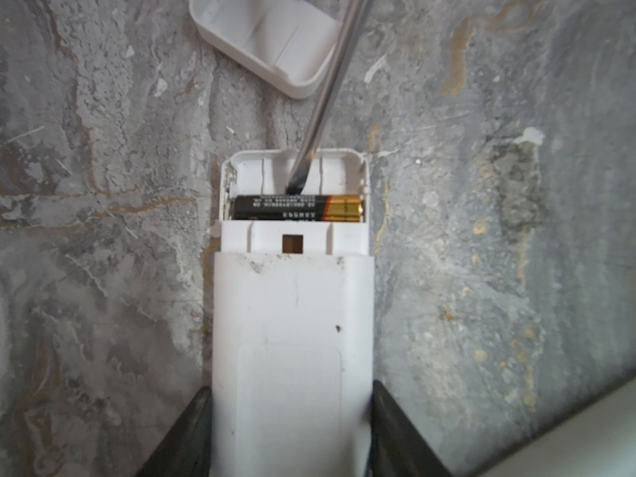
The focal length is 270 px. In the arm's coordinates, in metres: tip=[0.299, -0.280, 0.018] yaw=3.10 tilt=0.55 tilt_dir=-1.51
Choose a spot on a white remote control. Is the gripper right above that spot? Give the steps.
White remote control: pixel (293, 314)
Going straight down, the gripper lands at: (285, 401)
Gap right in the image ~ 0.003 m
Gap up in the image ~ 0.030 m
Image right, in the arm's axes = (cos(yaw), sin(yaw)) = (cos(3.10), sin(3.10)) = (-0.999, 0.042)
Image up, in the arm's axes = (-sin(yaw), cos(yaw)) = (-0.042, -0.999)
Move = gap right * image right + gap up * image up = 0.003 * (-0.999, 0.042) + 0.030 * (-0.042, -0.999) = (-0.004, -0.030) m
Goal = tip + move = (0.299, -0.280) + (-0.004, -0.030) = (0.295, -0.310) m
Distance to move = sqrt((-0.004)**2 + (-0.030)**2) = 0.030 m
Lined up (within 0.02 m)? 0.030 >= 0.02, so no
